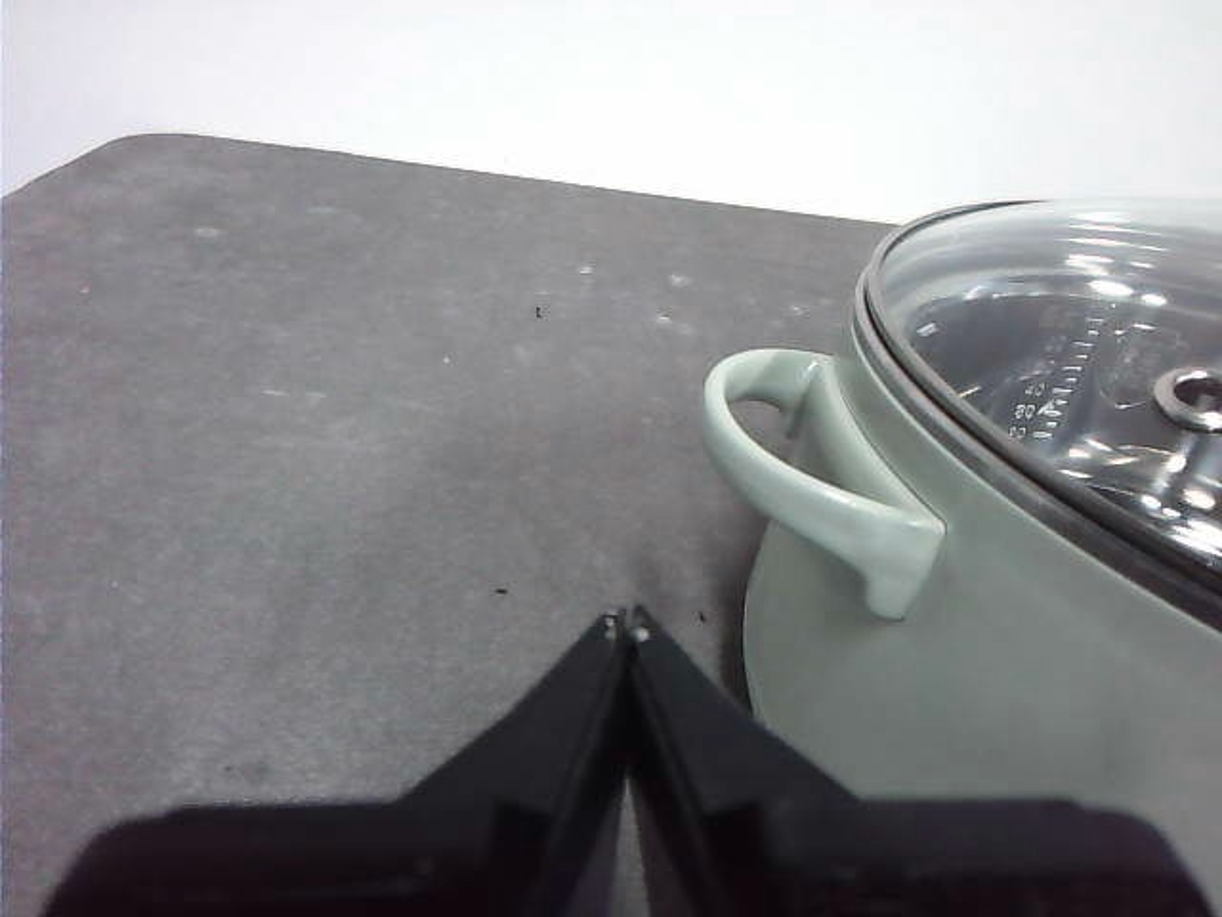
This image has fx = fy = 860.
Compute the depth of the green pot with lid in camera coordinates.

The camera is 6.9 inches from the green pot with lid.

